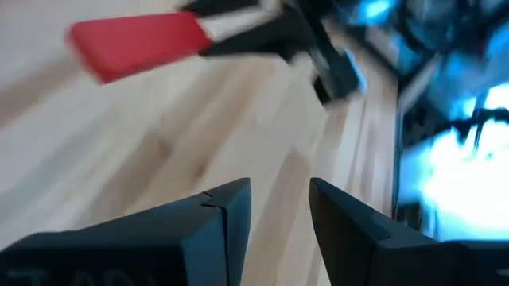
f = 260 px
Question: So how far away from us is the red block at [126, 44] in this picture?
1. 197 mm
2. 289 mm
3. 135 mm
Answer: 3

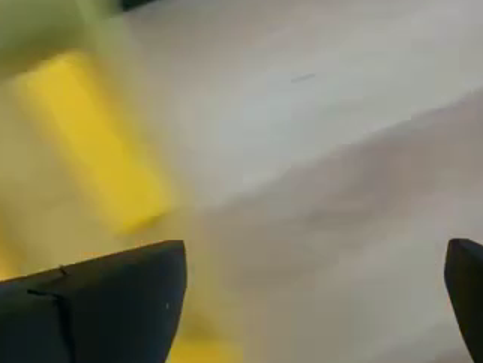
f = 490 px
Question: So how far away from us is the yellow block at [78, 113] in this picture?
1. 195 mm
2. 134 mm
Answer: 1

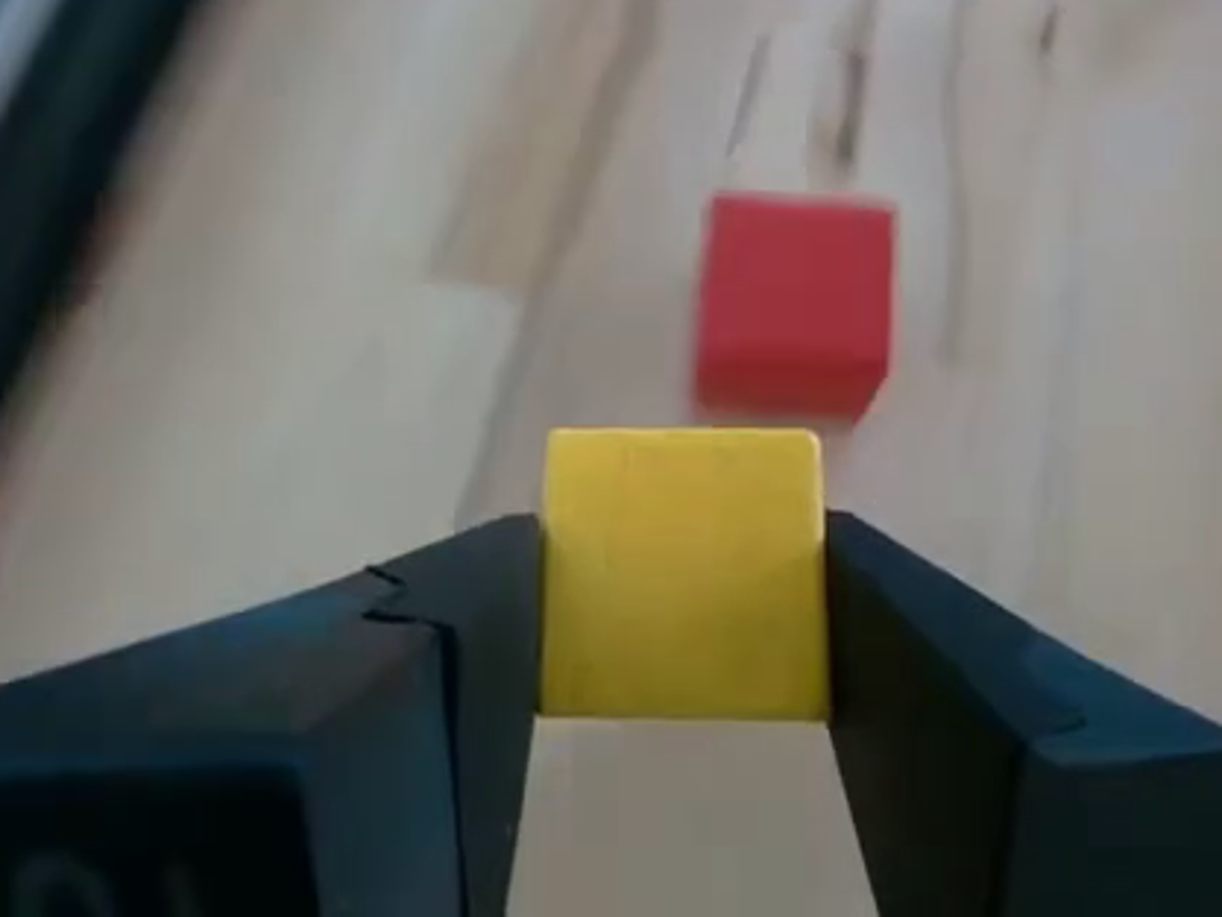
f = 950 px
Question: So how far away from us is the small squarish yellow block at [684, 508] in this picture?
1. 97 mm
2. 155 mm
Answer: 1

